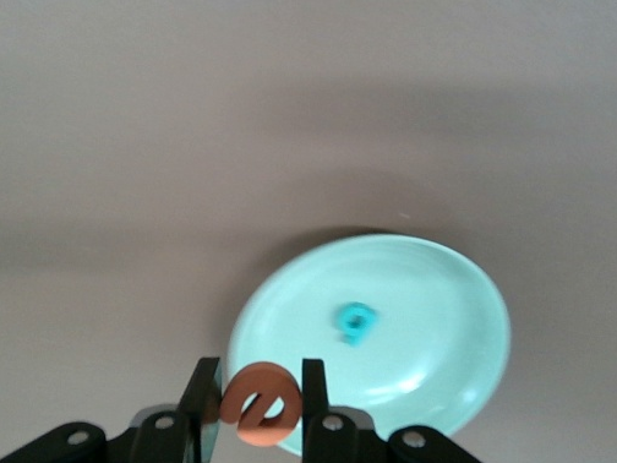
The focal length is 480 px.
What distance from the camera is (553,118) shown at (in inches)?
12.05

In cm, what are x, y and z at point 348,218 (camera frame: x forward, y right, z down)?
(32.1, 2.7, -0.9)

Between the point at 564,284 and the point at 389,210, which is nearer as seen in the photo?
the point at 389,210

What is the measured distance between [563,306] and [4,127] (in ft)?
1.34

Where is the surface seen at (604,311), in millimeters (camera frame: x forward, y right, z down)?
(374, 229, 62)

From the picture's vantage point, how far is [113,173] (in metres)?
0.29

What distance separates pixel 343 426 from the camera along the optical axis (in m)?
0.12

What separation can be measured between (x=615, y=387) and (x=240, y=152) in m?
0.37

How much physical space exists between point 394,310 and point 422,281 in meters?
0.03

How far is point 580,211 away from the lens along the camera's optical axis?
1.102ft

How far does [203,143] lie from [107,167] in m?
0.06

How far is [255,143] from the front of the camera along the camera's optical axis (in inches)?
11.57

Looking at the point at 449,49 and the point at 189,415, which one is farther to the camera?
the point at 449,49

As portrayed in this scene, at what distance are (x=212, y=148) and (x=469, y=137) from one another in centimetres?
16.4

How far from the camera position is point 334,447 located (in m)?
0.11

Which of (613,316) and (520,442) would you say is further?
(520,442)

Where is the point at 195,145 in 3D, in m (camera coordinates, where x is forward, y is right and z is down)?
(0.290, -0.070, -0.054)

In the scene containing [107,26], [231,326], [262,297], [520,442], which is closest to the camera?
[107,26]

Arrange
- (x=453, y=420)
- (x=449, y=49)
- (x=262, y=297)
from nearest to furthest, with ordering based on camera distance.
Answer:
(x=449, y=49) < (x=262, y=297) < (x=453, y=420)

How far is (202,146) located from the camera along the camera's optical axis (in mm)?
291

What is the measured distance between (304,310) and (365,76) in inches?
6.48

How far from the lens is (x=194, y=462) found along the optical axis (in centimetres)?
12.5

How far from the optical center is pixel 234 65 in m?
0.27
